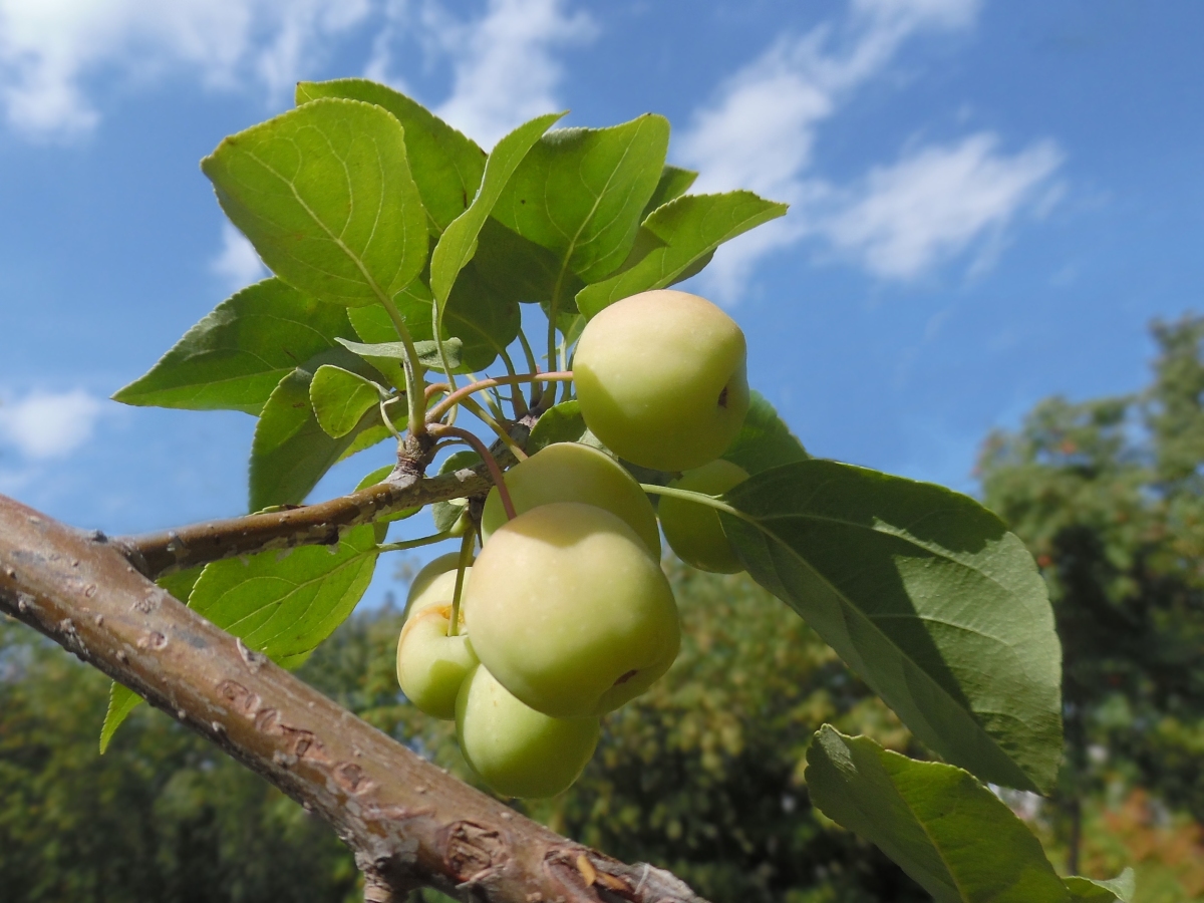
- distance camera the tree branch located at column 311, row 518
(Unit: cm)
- 21.5 cm
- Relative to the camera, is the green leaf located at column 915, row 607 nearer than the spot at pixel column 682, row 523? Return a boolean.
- True
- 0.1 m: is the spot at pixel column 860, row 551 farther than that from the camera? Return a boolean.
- True
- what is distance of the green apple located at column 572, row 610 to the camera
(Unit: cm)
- 20.4 cm
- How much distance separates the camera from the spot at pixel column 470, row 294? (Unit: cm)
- 28.3 cm
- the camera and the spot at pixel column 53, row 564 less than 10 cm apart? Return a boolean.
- False
